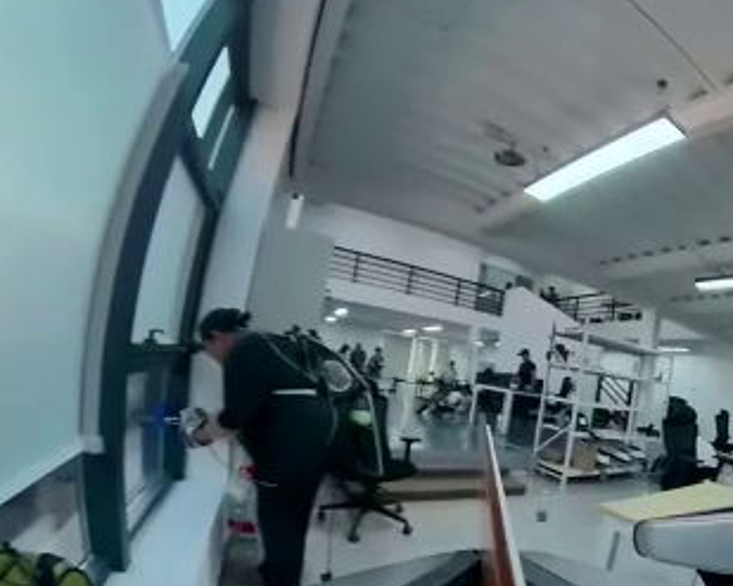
For the spot at pixel (404,84) versus the spot at pixel (506,60), closer to the camera is the spot at pixel (506,60).
Along the camera's viewing axis, the spot at pixel (473,198) is 3.5 meters out.
Given the spot at pixel (622,250) and the spot at pixel (520,186), the farther one from the lens is the spot at pixel (622,250).
In camera coordinates, the spot at pixel (371,145) has a depth of 3.0 meters.
The camera's distance to the spot at pixel (513,202) comes out to 3.1 meters.
